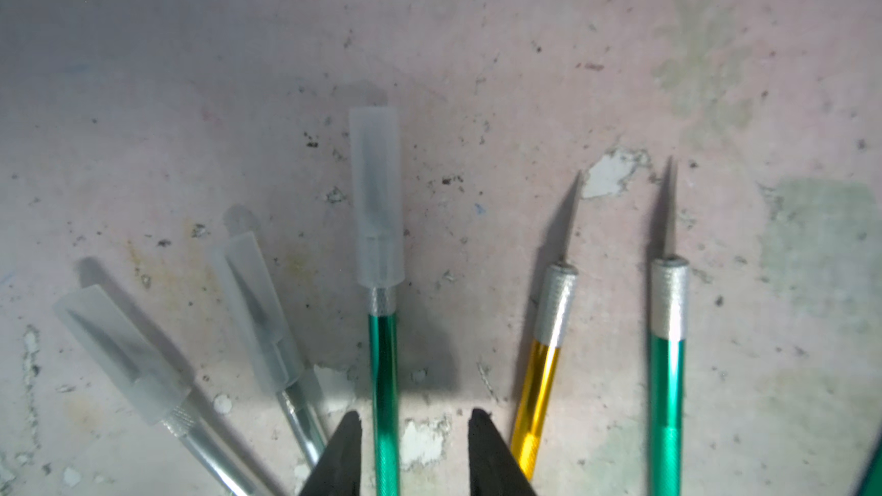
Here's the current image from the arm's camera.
### Please report the distance between the lens and the translucent whitish plastic cap located at 239,268. Use millimeters. Roughly is fine. Reply in plain English.
Looking through the camera, the translucent whitish plastic cap located at 239,268 is about 89 mm away.

### Could you tell me how long the translucent whitish plastic cap located at 239,268 is in the real world? Use millimeters. Roughly is fine. Reply in plain English.
Measured along its longest side, the translucent whitish plastic cap located at 239,268 is about 41 mm.

